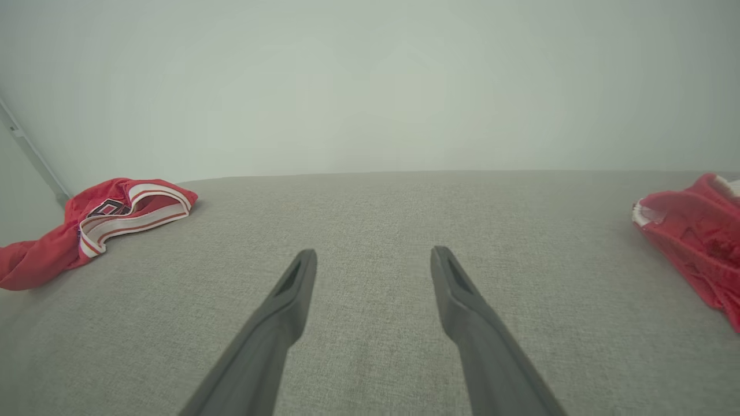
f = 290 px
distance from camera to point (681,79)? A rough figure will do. 16 inches
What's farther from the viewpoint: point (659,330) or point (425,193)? point (425,193)
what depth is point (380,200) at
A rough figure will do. 14 inches
